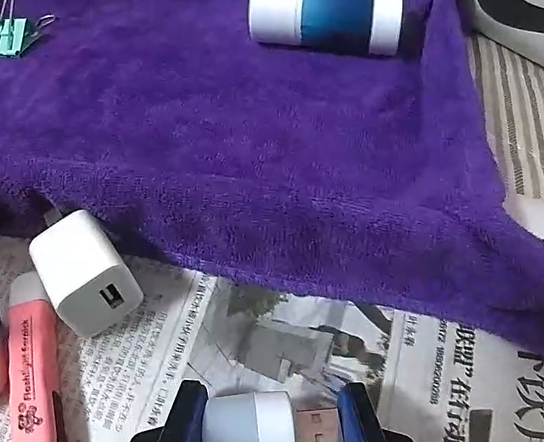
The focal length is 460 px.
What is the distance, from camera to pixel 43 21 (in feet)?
0.93

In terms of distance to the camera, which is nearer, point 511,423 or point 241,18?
point 511,423

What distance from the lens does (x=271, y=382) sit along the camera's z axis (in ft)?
0.42

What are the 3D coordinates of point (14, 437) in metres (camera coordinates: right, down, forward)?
(-0.077, 0.062, 0.108)

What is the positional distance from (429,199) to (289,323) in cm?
5.8

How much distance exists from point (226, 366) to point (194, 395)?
28 mm

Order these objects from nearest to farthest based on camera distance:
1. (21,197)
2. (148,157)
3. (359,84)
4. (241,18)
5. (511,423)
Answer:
(511,423)
(21,197)
(148,157)
(359,84)
(241,18)

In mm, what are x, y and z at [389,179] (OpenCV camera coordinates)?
(45, -16, 169)

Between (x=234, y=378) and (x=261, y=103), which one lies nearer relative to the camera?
(x=234, y=378)

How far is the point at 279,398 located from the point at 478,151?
0.10 m

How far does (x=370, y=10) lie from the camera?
0.660ft

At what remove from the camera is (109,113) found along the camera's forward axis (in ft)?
0.67

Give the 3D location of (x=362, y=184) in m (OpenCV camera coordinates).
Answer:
(0.034, -0.014, 0.168)

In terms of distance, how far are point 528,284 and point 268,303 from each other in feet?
0.27

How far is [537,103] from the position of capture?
8.40 inches

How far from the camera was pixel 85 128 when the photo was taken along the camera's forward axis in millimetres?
199

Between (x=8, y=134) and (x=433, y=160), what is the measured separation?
7.84 inches

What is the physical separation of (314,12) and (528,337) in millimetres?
171

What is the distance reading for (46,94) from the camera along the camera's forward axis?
0.22 metres

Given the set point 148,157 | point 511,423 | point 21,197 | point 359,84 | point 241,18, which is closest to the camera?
point 511,423

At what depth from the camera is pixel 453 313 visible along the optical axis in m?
0.13

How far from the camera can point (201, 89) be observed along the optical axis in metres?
0.21

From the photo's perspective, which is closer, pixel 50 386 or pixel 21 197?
pixel 50 386
